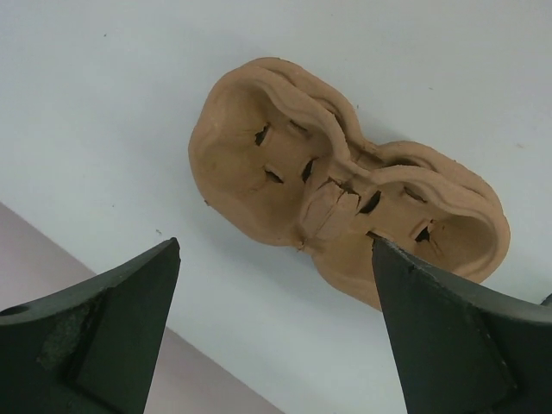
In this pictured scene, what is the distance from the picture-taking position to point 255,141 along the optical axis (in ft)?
0.915

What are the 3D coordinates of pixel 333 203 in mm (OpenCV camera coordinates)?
(35, -4, 216)

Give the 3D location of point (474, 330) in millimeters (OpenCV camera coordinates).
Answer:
(43, 27, 73)

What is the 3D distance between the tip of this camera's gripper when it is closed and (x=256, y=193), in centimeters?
11.3

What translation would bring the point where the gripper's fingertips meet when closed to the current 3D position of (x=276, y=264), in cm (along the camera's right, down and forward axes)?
(-0.1, 3.6, 18.2)

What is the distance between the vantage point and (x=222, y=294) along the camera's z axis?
1.179 ft

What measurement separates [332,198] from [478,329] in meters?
0.147

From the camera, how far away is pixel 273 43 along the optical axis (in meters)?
0.280

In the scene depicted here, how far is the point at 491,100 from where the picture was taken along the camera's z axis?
0.247 metres

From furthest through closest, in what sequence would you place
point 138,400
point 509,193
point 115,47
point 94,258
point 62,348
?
point 94,258
point 115,47
point 509,193
point 138,400
point 62,348

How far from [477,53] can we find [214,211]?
257 mm

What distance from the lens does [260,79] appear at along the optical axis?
0.756 ft

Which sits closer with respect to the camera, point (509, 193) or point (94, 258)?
point (509, 193)

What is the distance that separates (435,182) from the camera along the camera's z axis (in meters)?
0.194

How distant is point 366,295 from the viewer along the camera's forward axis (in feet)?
0.757

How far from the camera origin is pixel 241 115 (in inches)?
9.93

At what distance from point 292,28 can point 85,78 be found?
0.719 feet

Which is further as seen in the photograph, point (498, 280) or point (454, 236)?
point (498, 280)

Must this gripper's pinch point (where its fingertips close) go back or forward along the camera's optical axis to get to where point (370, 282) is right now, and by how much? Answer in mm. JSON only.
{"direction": "forward", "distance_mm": 79}

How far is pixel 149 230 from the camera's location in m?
0.365

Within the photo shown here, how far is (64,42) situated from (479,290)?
412 mm

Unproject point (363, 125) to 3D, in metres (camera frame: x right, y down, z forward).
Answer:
(0.069, -0.069, 0.276)

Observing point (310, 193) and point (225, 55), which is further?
point (225, 55)

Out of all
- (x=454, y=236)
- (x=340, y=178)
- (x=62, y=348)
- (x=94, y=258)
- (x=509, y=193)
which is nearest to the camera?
(x=62, y=348)

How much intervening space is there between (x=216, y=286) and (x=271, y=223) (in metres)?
0.148

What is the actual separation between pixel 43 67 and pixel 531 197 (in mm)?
473

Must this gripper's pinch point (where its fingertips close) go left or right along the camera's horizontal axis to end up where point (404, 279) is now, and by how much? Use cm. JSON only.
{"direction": "right", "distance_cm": 4.4}
